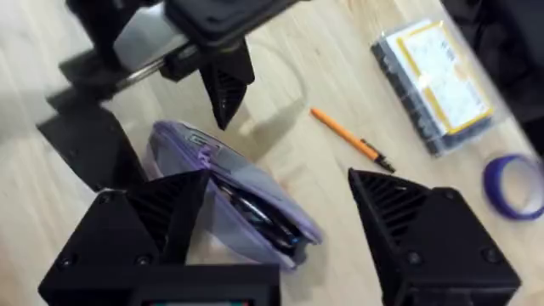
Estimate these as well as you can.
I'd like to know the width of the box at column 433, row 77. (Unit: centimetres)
12
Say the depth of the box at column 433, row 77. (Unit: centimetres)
45
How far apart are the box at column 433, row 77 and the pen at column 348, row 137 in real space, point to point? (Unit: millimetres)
155
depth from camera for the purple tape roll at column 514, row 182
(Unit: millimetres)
466
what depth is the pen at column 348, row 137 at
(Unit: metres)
0.43
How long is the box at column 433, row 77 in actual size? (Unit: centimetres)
19
